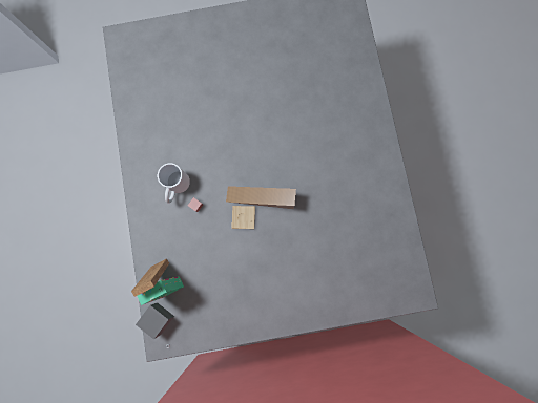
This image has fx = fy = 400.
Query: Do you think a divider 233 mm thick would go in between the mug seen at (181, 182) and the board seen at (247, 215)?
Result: no
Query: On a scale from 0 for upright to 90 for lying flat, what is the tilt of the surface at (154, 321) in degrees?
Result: around 90 degrees
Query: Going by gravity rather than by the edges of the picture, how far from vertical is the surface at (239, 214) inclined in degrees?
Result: around 83 degrees
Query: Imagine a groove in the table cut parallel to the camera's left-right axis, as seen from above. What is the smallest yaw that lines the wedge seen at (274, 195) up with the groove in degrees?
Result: around 6 degrees
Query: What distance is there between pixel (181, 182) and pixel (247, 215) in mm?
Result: around 202 mm
